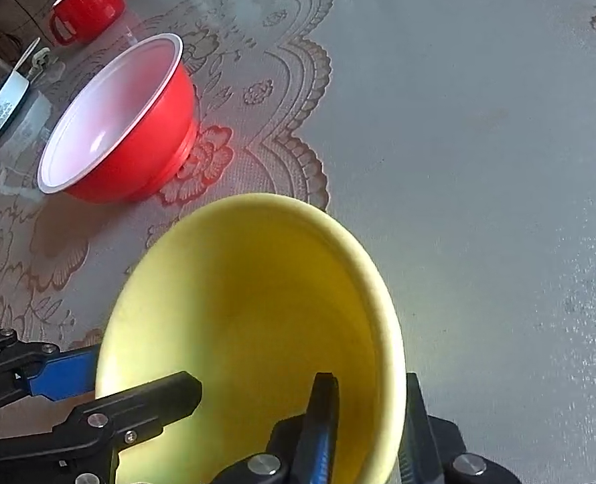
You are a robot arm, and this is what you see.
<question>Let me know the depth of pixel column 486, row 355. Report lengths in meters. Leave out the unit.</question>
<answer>0.117</answer>
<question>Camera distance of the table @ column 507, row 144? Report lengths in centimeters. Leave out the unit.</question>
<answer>14.8</answer>
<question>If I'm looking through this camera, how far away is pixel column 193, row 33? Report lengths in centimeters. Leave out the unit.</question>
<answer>32.1</answer>
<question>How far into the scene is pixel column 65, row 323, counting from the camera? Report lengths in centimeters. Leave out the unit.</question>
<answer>22.0</answer>
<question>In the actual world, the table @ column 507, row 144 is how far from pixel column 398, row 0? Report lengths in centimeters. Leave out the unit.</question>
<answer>14.2</answer>
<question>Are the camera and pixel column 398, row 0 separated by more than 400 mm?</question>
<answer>No.</answer>
